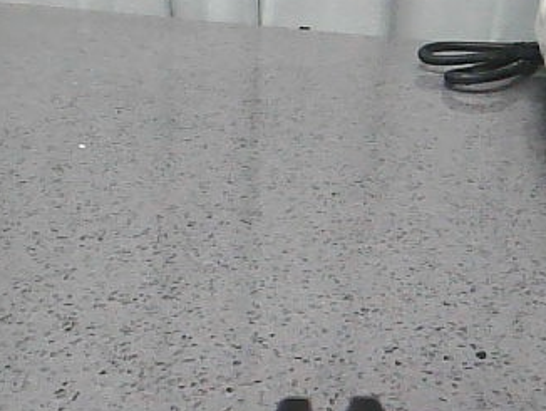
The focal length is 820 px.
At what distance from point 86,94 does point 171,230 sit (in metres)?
0.185

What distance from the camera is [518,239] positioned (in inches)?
13.92

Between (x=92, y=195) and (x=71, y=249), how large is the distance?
50 mm

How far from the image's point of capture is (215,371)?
26.8 cm

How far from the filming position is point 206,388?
0.854ft

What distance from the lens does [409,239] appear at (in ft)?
1.156

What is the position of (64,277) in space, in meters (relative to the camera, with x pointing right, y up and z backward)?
(-0.079, -0.027, -0.320)

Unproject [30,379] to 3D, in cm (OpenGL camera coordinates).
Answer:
(-7.5, -5.4, -26.4)

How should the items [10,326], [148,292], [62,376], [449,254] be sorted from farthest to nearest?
1. [449,254]
2. [148,292]
3. [10,326]
4. [62,376]

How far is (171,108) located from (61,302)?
0.211 m

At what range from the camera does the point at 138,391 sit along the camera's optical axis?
0.259 meters

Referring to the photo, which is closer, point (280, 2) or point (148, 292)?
point (148, 292)

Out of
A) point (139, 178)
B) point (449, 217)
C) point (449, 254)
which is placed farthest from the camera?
point (139, 178)

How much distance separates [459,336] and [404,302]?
0.088 feet

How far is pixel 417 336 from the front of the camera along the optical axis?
11.31 inches

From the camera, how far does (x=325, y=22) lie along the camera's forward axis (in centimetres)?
66.2

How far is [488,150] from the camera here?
0.446 meters

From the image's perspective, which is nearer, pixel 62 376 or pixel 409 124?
pixel 62 376

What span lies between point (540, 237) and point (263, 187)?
13.0 centimetres

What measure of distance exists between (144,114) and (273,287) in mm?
198

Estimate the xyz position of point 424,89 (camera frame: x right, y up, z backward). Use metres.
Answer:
(0.100, 0.076, -0.538)

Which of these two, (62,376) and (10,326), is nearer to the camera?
(62,376)

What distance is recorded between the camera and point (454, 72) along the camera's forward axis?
53.8cm
